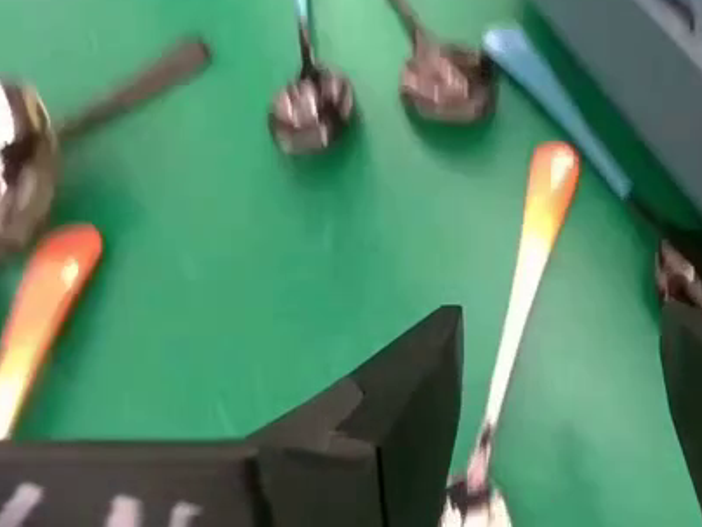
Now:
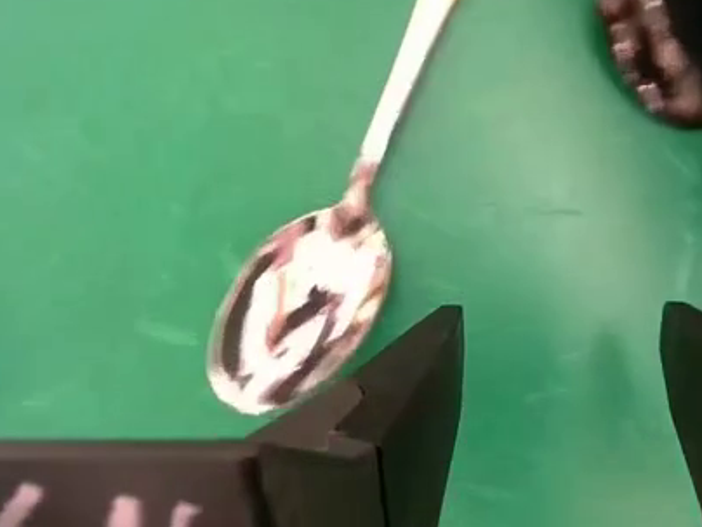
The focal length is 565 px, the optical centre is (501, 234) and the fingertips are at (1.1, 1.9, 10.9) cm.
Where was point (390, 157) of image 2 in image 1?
[502, 420]
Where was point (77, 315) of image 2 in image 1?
out of view
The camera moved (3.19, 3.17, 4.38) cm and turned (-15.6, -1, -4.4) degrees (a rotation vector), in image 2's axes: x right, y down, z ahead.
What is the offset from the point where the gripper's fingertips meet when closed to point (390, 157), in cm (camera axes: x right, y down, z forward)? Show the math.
In image 1: (502, 420)
Lens distortion: small
Corrected for the turn = (502, 420) rotated by (15.6, 1, 4.4) degrees = (504, 260)
Disparity in x = 504 − 390 = 114 px
Pixels from centre = 504 − 501 = 3 px
Depth = (focal length × move right − pixels from centre × move ahead) / disparity = (565 × 3.19 − 3 × 4.38) / 114 = (1802.35 − 13.14) / 114 = 1789.21 / 114 = 15.7 cm
Right of the camera = (x − centre x) × depth / focal length = (390 − 501) × 15.7 / 565 = -3.1 cm
Down from the camera = (y − centre y) × depth / focal length = (157 − 234) × 15.7 / 565 = -2.1 cm
Offset = (right, down, depth) − fingertips = (-3.1, -2.1, 15.7) − (1.1, 1.9, 10.9) = (-4.2, -4.0, 4.8) cm
If I closed now, would that point be between the fingertips? no
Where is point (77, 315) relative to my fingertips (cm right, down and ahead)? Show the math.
In image 1: out of view, so can't triangulate
Depth by eye ≈ 15.0 cm
Right of the camera ≈ -11.4 cm
Down from the camera ≈ 2.2 cm
Offset = (right, down, depth) − fingertips = (-11.4, 2.2, 15.0) − (1.1, 1.9, 10.9) = (-12.5, 0.3, 4.1) cm
If I closed now, would that point be between the fingertips? no
